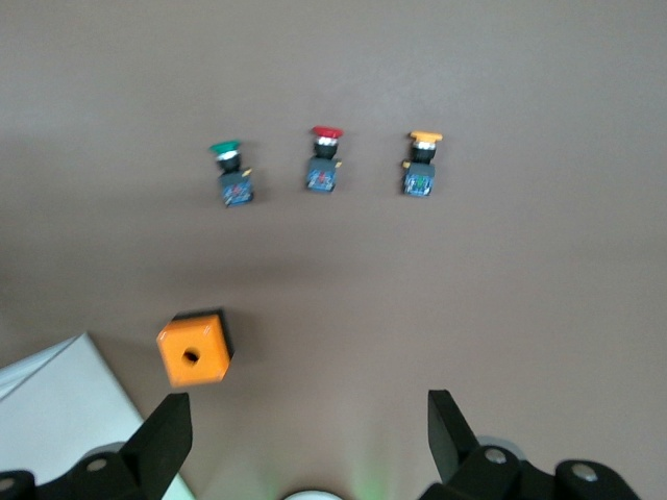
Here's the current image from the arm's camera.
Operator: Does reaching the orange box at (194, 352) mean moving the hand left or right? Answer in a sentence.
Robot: For the orange box at (194, 352), it's left.
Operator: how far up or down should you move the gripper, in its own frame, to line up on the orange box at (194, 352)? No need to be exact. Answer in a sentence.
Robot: It's 122 mm down.
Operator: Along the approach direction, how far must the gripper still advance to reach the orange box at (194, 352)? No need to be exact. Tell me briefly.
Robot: 375 mm forward.
